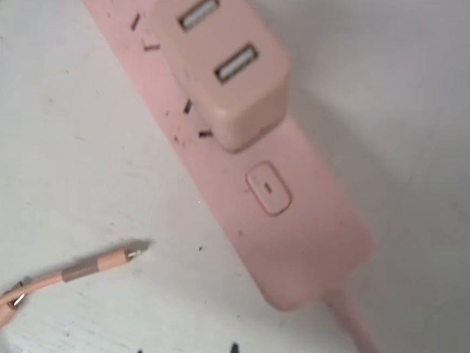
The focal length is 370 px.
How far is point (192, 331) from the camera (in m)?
0.16
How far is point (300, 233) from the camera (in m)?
0.13
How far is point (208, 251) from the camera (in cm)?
16.4
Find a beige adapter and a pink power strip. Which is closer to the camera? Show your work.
Beige adapter: pixel (227, 55), depth ~ 9.9 cm
Pink power strip: pixel (281, 205), depth ~ 13.3 cm
Compare the depths: 9.9 < 13.3
Closer to the camera: beige adapter
